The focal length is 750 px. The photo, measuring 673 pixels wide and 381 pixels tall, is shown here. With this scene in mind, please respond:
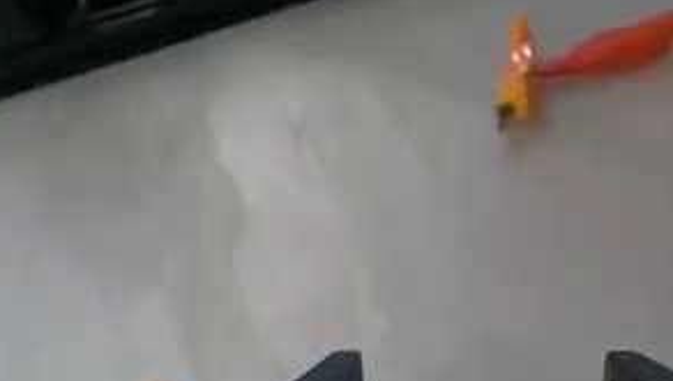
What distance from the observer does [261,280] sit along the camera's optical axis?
0.246 meters

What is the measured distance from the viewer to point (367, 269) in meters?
0.237

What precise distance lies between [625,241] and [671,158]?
3.9cm

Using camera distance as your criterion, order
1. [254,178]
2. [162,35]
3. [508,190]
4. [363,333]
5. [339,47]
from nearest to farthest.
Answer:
[363,333], [508,190], [254,178], [339,47], [162,35]

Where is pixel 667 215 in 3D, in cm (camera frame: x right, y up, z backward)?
(10.1, -0.7, -21.9)

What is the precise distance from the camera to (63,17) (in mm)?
375

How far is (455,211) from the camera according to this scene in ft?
0.804

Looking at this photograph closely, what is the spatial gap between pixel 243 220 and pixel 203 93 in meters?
0.087

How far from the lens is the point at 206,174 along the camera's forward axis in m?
0.294

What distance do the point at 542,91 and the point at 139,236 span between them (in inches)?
6.17

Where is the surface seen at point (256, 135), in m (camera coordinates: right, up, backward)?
(-0.030, 0.021, -0.303)

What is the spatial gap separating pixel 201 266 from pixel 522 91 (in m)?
0.127

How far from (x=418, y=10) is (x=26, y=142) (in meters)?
0.180

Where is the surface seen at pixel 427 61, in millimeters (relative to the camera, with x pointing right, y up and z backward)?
(38, 52, -310)

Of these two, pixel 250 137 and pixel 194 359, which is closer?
pixel 194 359

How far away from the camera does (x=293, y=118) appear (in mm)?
304

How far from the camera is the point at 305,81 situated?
1.054ft

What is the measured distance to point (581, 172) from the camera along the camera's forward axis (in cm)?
24.2

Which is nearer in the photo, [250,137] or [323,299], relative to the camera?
[323,299]

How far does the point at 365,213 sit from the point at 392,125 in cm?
4.6

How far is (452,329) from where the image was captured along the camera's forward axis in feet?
0.695

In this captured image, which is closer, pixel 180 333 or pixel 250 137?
pixel 180 333

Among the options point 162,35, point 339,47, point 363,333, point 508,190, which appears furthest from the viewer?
point 162,35
